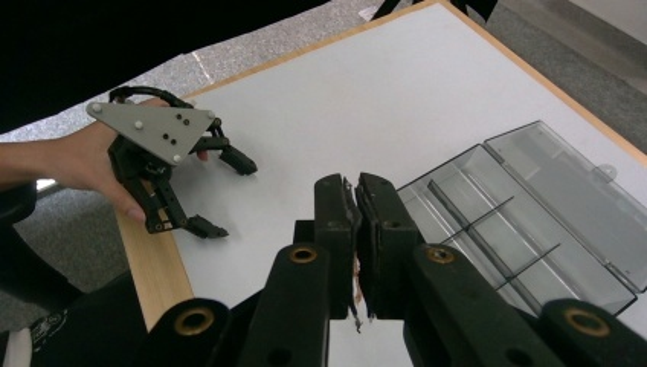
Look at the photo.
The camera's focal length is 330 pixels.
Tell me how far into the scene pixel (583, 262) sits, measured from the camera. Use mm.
It's about 317 mm away.
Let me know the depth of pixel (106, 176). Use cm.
29.9 cm from the camera.
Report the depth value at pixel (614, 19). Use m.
Pixel (614, 19) sits about 1.412 m away.
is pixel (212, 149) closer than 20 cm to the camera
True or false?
False.
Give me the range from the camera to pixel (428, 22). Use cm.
Roughly 52.0 cm.
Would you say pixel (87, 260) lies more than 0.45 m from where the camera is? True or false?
True.
